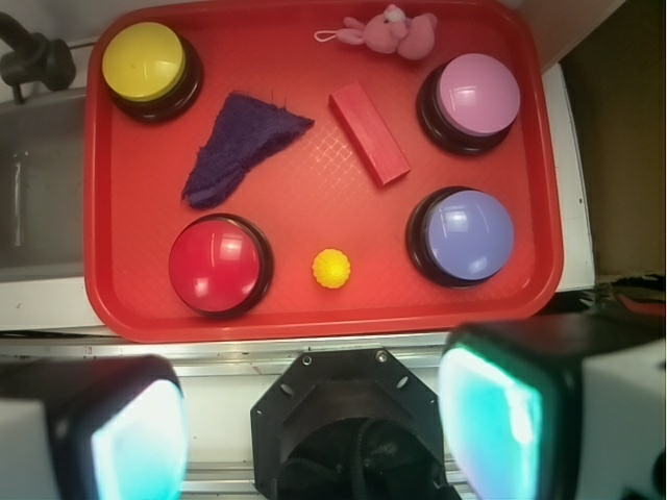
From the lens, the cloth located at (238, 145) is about 12 inches away.
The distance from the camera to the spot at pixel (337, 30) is 13 inches.
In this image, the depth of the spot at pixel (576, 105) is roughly 14 inches.
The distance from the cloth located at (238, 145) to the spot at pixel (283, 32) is 5 inches.
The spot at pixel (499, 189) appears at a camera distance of 13 inches.
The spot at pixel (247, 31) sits 13 inches from the camera.
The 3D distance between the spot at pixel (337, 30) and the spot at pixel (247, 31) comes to 4 inches.
